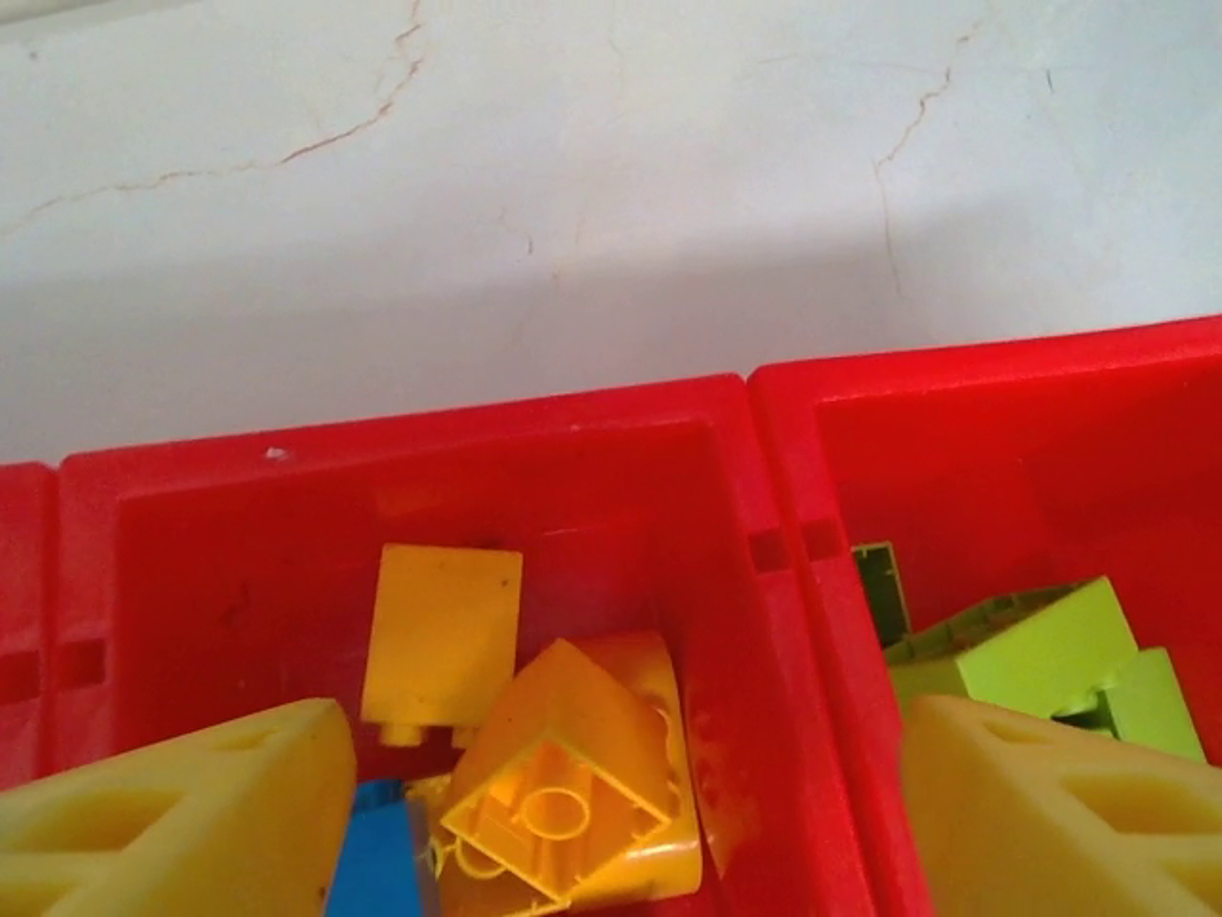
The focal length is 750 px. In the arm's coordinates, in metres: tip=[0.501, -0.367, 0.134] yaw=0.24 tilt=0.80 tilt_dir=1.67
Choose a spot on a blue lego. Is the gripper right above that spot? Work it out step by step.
Blue lego: pixel (384, 877)
Going straight down, the gripper lands at: (593, 733)
Gap right in the picture: about -0.035 m
Gap up in the picture: about -0.023 m
Picture right, in the arm's axes = (cos(yaw), sin(yaw)) = (cos(0.24), sin(0.24)) = (0.971, 0.238)
Picture up, in the arm's axes = (-sin(yaw), cos(yaw)) = (-0.238, 0.971)
Move = gap right * picture right + gap up * picture up = -0.035 * (0.971, 0.238) + (-0.023) * (-0.238, 0.971) = (-0.029, -0.031) m
New position = tip + move = (0.501, -0.367) + (-0.029, -0.031) = (0.472, -0.398) m
Length of the move = sqrt((-0.029)^2 + (-0.031)^2) = 0.042 m
Lined up (within 0.02 m)? 0.042 >= 0.02, so no
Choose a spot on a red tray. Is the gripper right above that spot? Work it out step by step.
Red tray: pixel (1016, 467)
Going straight down, the gripper lands at: (593, 733)
Gap right in the picture: about 0.133 m
Gap up in the picture: about 0.072 m
Picture right, in the arm's axes = (cos(yaw), sin(yaw)) = (cos(0.24), sin(0.24)) = (0.971, 0.238)
Picture up, in the arm's axes = (-sin(yaw), cos(yaw)) = (-0.238, 0.971)
Move = gap right * picture right + gap up * picture up = 0.133 * (0.971, 0.238) + 0.072 * (-0.238, 0.971) = (0.112, 0.102) m
New position = tip + move = (0.501, -0.367) + (0.112, 0.102) = (0.613, -0.265) m
Length of the move = sqrt(0.112^2 + 0.102^2) = 0.151 m
Lined up (within 0.02 m)? 0.151 >= 0.02, so no
